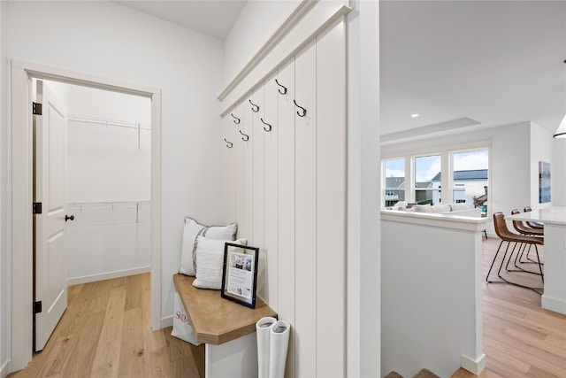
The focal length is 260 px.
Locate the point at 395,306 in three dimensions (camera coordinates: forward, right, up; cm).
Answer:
(216, 96, -100)

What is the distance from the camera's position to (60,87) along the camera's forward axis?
7.97 ft

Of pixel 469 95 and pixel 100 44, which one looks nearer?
pixel 100 44

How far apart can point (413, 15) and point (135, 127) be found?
3.41 metres

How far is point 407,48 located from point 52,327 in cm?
416

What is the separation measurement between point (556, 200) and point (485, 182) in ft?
6.23

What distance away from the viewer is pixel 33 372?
1638 mm

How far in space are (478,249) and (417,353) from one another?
0.99 m

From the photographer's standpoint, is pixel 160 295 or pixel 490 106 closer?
pixel 160 295

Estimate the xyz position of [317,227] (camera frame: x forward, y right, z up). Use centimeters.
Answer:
(116, 15, -18)

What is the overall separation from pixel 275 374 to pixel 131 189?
3.11 m

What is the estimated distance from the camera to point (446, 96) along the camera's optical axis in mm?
4082

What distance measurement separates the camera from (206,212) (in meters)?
2.38

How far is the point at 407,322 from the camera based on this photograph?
2.06 meters

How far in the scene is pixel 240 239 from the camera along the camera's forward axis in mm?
1859

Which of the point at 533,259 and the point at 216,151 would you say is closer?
the point at 216,151

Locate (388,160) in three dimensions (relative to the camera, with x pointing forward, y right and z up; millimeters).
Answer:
(8234, 3409, 913)

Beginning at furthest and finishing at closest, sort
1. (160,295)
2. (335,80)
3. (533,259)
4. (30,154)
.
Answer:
(533,259)
(160,295)
(30,154)
(335,80)

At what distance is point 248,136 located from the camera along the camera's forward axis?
1834 millimetres

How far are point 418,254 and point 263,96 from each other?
1624mm

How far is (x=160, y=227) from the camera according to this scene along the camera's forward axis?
7.04 feet

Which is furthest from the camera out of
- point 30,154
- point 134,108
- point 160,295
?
point 134,108

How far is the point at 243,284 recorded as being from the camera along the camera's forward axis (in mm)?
1574
